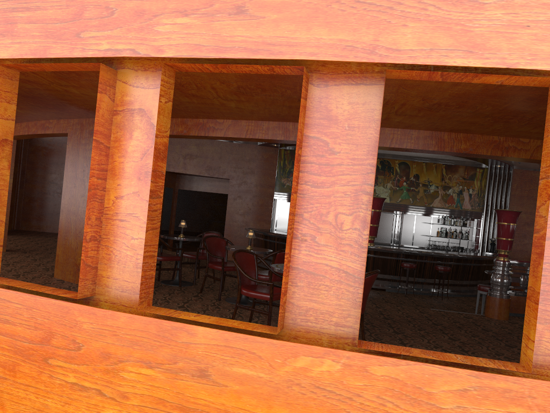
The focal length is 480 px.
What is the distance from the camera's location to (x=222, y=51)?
2.59 metres

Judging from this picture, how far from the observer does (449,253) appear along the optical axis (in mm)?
11536

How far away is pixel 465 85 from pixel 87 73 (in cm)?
298

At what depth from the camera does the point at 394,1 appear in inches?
94.1

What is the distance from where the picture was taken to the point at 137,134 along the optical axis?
297cm

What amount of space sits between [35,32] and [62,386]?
2.18m

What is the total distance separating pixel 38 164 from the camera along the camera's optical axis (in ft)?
43.2

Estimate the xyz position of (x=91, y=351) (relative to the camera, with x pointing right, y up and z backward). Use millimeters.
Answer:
(-1070, -809, -2777)

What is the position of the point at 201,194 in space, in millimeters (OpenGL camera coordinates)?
(-4173, 1026, -26909)

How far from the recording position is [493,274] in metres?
7.17

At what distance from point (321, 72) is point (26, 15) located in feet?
6.32

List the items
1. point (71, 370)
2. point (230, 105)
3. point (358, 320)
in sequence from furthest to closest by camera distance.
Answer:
point (230, 105)
point (71, 370)
point (358, 320)

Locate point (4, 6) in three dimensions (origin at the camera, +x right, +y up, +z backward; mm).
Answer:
(-1751, 1335, -3084)

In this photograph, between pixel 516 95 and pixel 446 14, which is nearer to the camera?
pixel 446 14

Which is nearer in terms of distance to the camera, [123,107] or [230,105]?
[123,107]

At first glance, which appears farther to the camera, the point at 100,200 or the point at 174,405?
the point at 100,200

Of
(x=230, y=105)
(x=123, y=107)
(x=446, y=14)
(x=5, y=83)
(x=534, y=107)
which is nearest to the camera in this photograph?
(x=446, y=14)

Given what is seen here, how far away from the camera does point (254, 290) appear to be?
4.82 meters

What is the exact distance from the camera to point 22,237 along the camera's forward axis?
1123 cm

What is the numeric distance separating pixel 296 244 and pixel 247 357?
66 centimetres

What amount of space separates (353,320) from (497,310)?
5321mm

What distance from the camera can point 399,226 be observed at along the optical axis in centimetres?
1436

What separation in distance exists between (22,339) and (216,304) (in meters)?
3.22
